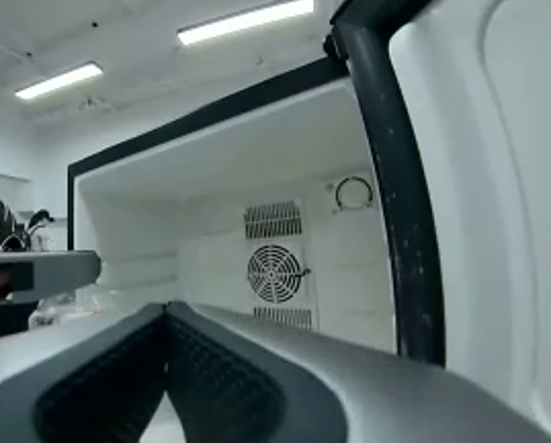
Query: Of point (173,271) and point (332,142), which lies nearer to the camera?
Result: Point (332,142).
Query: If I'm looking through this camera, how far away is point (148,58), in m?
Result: 3.20m.
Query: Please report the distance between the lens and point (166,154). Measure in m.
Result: 0.29m.
